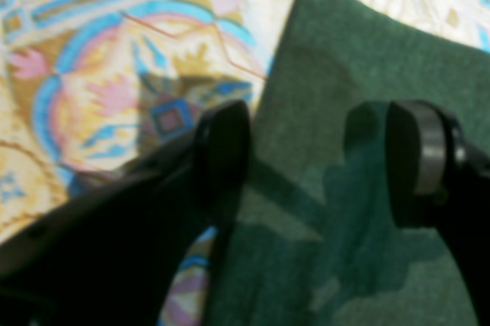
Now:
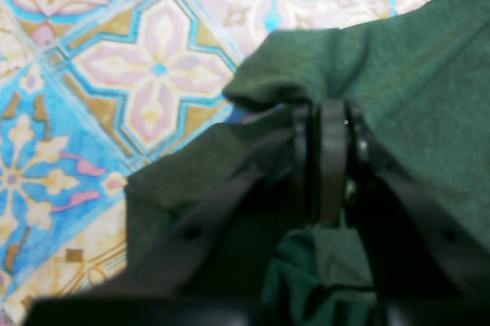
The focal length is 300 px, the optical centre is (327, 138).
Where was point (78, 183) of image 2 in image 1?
out of view
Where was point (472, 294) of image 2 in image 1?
on the gripper
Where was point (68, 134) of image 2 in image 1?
out of view
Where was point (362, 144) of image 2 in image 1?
on the gripper
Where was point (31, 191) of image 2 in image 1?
out of view
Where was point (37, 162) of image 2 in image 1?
out of view
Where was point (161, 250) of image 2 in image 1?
on the gripper
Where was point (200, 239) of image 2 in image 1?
on the gripper
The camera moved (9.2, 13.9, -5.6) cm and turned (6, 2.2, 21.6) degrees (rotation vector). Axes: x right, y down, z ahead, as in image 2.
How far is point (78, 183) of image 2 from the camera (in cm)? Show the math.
In image 1: out of view, so can't triangulate
Depth by eye ≈ 15.6 cm
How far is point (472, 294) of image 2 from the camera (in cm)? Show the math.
In image 1: it moves with the camera, so can't triangulate
Depth by eye ≈ 5.0 cm
